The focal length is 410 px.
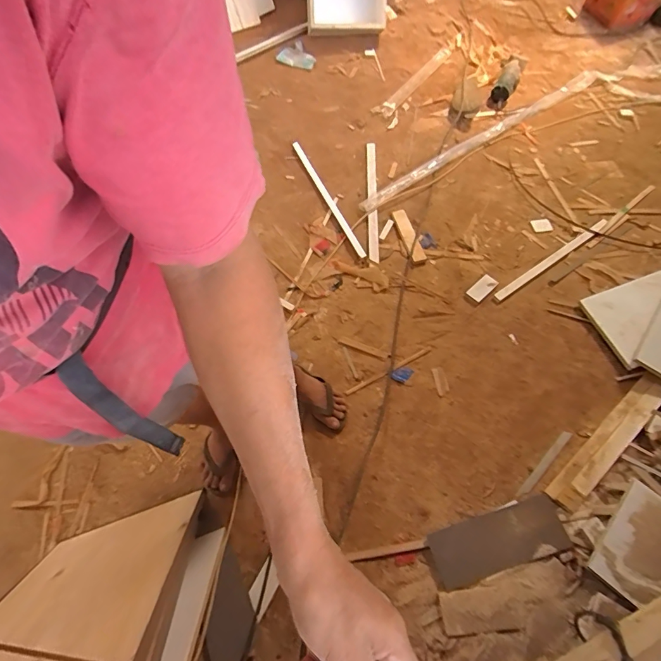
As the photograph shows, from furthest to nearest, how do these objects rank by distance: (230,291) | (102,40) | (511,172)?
(511,172) → (230,291) → (102,40)

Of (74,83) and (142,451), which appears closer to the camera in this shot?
(74,83)

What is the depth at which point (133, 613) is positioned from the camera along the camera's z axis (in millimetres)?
612

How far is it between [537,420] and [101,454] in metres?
1.20

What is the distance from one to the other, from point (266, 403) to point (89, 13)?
21.4 centimetres

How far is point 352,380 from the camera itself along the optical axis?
1.19m

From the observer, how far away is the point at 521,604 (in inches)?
35.19

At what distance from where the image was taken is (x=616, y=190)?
1482 mm

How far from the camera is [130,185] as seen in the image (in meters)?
0.20

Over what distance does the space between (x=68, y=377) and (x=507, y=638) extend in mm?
997

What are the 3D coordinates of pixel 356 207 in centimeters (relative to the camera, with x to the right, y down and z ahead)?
(9.1, -43.6, 145.2)

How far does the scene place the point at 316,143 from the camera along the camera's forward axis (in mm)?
1603

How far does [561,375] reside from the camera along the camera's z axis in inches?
45.56

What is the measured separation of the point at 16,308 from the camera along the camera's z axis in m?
0.26

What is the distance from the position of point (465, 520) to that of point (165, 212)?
1038mm

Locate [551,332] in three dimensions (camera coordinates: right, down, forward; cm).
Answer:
(66.2, 0.5, 123.2)

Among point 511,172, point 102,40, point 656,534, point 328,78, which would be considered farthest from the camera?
point 328,78

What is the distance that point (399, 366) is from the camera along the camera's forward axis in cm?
119.6

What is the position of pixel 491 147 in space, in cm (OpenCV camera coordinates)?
(61.6, -69.8, 157.4)

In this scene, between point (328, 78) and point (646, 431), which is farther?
point (328, 78)

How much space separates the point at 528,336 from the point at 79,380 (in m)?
1.19

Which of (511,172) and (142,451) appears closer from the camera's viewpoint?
(142,451)

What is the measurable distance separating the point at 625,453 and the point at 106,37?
128.9cm
